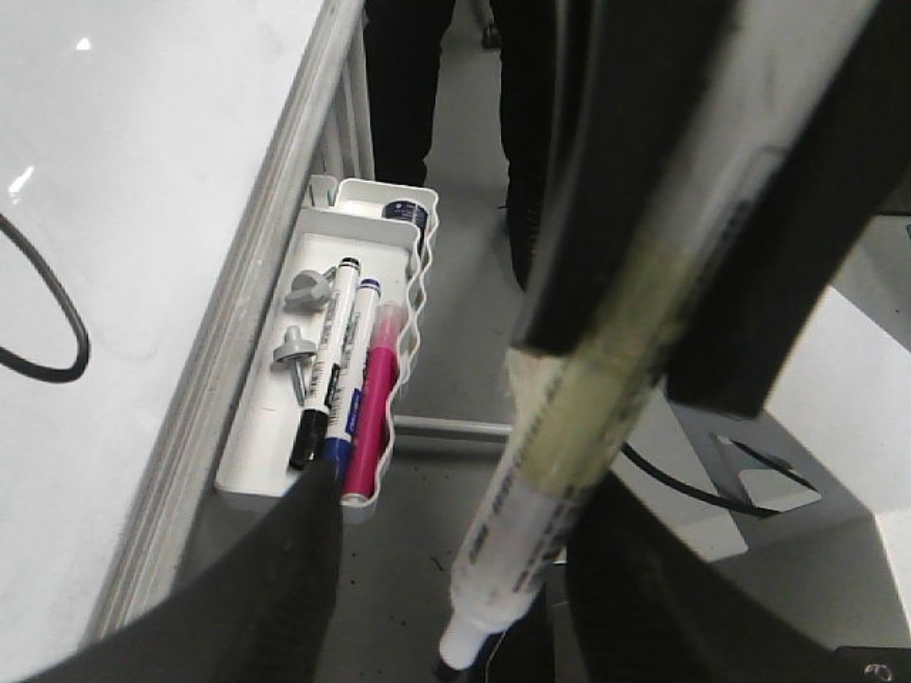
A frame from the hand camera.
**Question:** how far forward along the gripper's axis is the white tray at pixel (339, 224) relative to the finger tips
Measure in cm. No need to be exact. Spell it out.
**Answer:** Thirty-six centimetres.

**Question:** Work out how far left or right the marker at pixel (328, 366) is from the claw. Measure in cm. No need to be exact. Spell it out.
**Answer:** Seven centimetres left.

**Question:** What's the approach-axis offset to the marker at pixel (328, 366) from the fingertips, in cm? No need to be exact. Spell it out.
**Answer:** Twenty-seven centimetres.

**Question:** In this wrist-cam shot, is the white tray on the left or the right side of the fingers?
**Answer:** Left.

